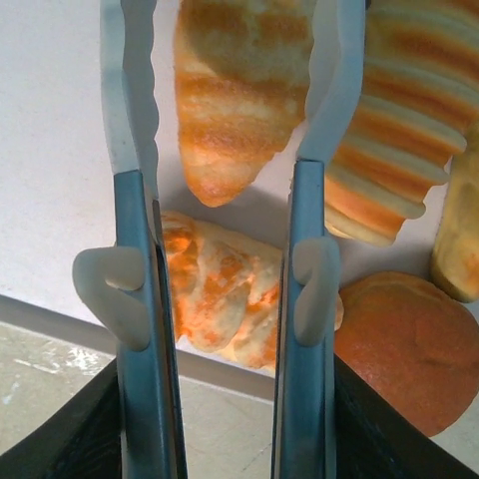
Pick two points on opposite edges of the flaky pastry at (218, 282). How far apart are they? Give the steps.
Real span ≈ 5.9 cm
Edge pixels: (215, 353), (222, 228)
Span in the image = √((222 − 215)² + (353 − 228)²) = 125 px
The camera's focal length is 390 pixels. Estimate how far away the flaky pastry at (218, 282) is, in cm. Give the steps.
Depth = focal length × real span / span in the image = 390 × 5.9 / 125 = 18.4 cm
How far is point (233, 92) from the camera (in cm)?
14.8
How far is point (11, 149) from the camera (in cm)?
19.1
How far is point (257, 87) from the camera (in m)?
0.15
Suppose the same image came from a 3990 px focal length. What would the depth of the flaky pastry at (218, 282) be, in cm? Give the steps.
Depth = focal length × real span / span in the image = 3990 × 5.9 / 125 = 188.3 cm
